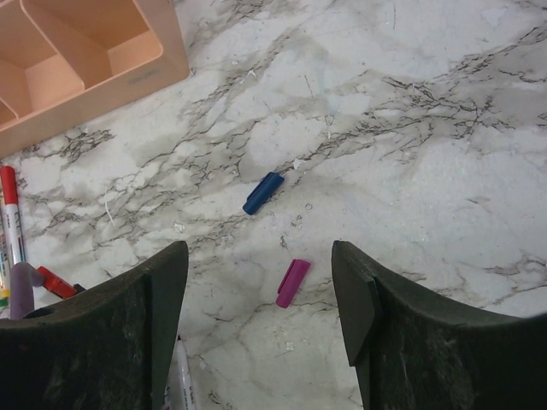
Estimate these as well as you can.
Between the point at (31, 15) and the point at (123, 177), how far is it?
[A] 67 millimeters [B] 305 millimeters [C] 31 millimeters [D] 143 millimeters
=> [D]
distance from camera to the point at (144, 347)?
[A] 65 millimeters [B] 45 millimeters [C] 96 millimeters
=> [C]
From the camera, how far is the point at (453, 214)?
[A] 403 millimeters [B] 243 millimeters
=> [B]
